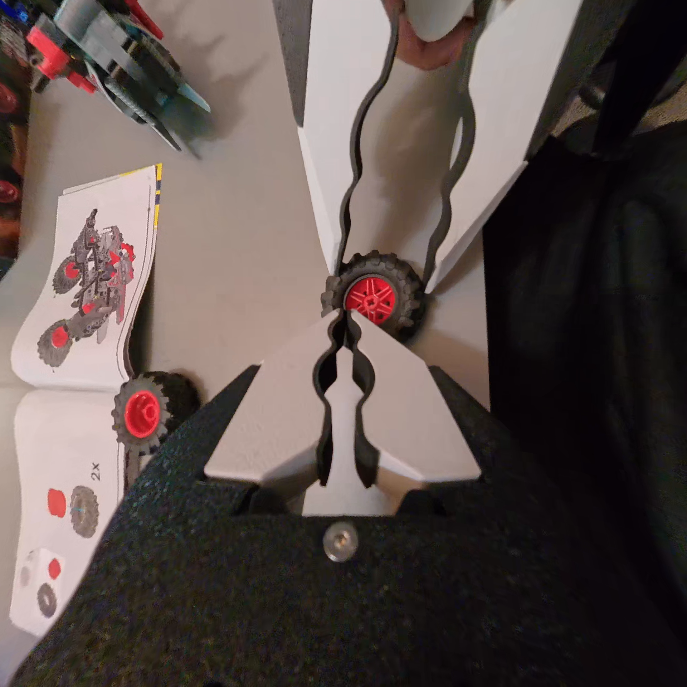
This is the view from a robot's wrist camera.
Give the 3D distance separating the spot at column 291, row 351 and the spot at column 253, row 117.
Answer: ~8 in.
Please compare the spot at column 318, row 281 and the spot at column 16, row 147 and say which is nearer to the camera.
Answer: The spot at column 318, row 281.
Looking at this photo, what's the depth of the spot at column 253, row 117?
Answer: ~9 in.
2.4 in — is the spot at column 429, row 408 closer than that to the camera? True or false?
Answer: False.
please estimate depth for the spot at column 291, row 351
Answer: ~4 in.
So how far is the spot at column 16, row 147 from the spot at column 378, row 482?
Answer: ~19 in.
